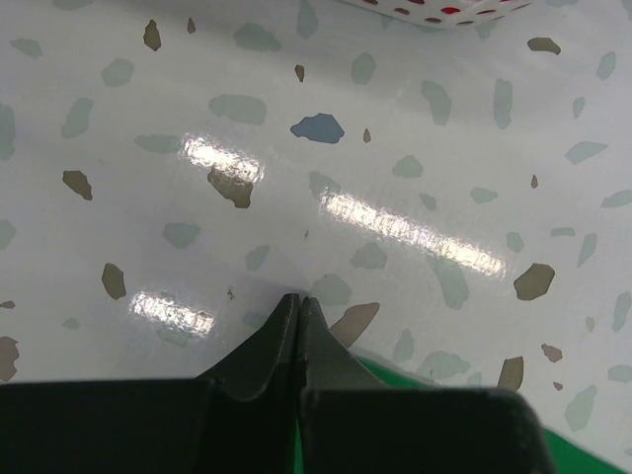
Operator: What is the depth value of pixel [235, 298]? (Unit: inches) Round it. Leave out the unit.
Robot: 6
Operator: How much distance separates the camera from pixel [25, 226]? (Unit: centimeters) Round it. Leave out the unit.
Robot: 14
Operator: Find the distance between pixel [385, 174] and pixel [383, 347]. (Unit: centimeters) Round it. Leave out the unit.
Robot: 7
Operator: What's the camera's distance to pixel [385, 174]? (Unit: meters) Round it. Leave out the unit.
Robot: 0.15
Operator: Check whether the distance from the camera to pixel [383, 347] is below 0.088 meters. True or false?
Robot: False.
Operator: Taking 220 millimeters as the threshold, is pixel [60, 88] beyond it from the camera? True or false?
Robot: False.
